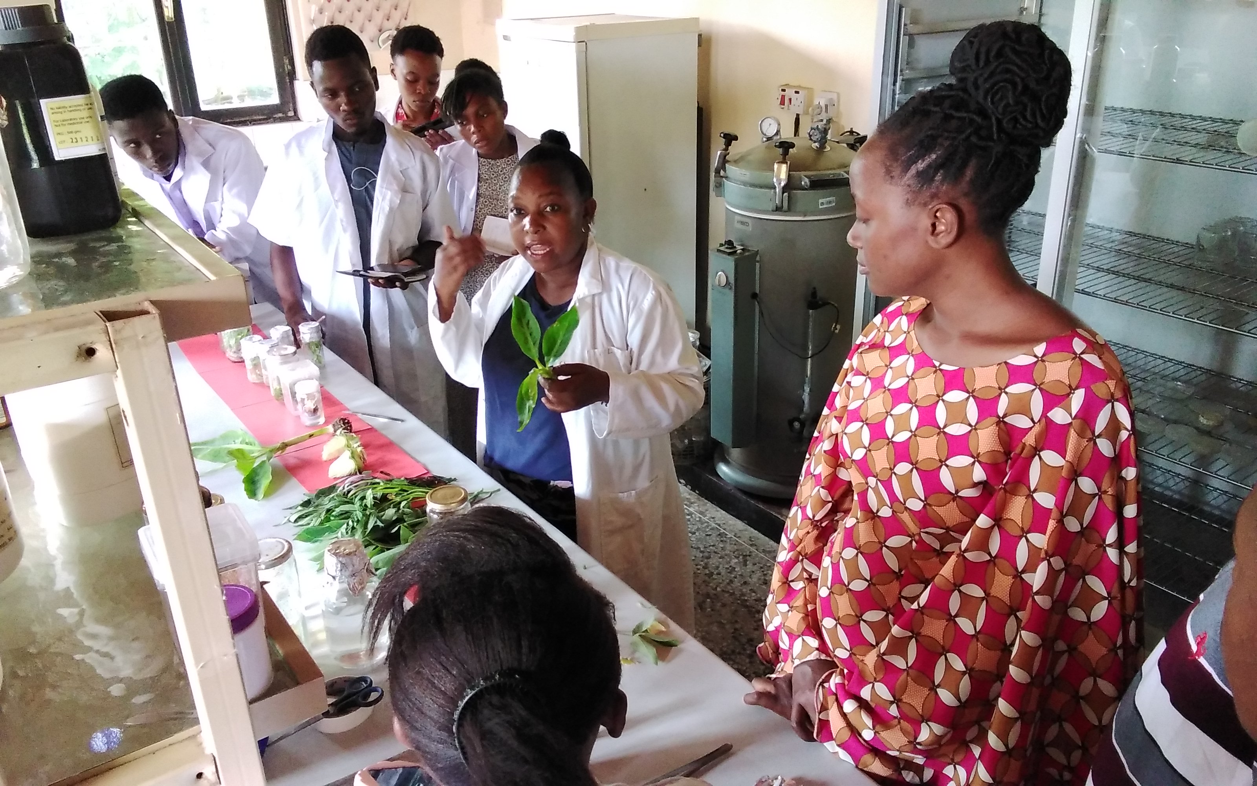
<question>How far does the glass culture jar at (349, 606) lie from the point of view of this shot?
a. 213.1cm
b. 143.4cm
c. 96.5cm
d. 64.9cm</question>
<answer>b</answer>
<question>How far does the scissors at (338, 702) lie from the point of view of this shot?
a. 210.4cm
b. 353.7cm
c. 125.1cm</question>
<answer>c</answer>
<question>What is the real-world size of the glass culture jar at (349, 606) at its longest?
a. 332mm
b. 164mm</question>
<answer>b</answer>
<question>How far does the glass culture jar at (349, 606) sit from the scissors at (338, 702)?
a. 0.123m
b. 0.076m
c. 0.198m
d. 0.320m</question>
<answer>c</answer>
